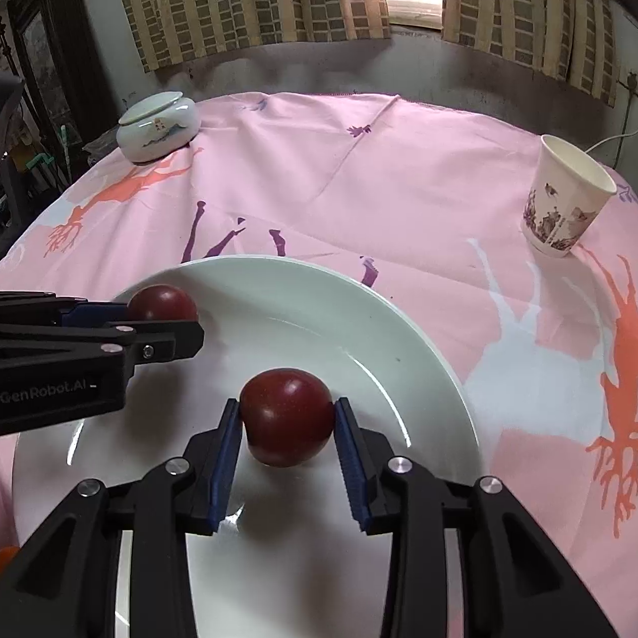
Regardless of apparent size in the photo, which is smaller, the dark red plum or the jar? dark red plum
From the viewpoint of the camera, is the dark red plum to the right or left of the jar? right
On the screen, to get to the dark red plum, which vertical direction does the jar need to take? down
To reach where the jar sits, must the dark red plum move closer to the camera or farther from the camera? farther
